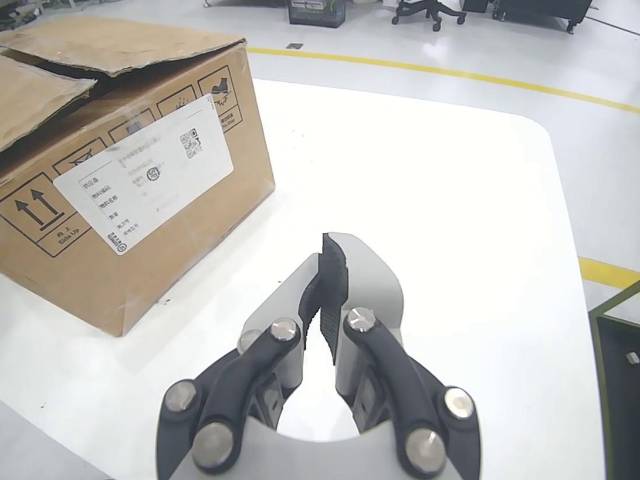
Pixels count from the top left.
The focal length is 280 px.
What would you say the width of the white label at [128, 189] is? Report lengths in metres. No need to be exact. 0.07
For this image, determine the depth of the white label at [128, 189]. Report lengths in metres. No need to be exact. 0.21
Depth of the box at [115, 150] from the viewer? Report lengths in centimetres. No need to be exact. 19
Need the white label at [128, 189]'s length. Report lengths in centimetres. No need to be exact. 13
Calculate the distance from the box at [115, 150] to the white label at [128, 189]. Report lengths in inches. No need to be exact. 1
